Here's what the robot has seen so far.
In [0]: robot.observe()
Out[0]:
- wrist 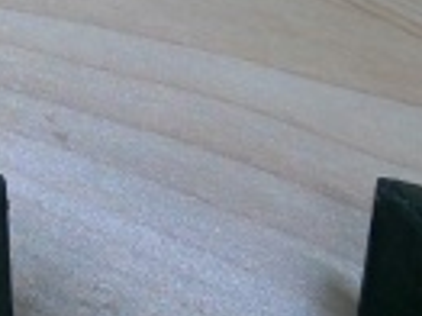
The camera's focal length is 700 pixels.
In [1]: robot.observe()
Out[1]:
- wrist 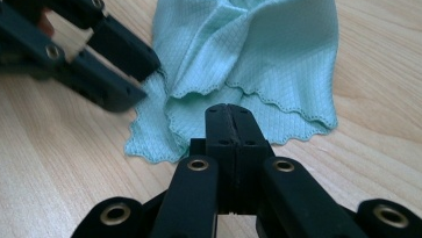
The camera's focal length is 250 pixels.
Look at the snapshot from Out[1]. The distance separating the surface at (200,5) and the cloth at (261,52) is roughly 2 in.
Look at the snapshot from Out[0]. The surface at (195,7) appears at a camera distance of 6 in.
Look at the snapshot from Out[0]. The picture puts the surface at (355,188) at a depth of 5 in.
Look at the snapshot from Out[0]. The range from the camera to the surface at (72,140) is 5 in.
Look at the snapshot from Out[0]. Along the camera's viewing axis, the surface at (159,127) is 5 in out.
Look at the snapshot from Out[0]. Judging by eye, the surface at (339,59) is 5 in from the camera.
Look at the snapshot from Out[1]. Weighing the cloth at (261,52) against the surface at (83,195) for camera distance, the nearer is the surface at (83,195).
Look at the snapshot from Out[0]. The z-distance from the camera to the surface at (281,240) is 5 in.
